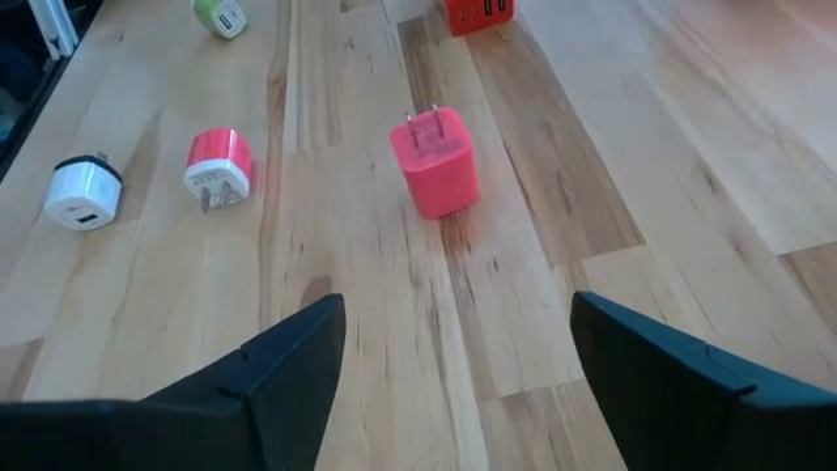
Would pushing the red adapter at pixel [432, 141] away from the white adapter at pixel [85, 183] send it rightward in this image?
Yes.
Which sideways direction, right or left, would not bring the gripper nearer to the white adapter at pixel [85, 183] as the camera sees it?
Right.
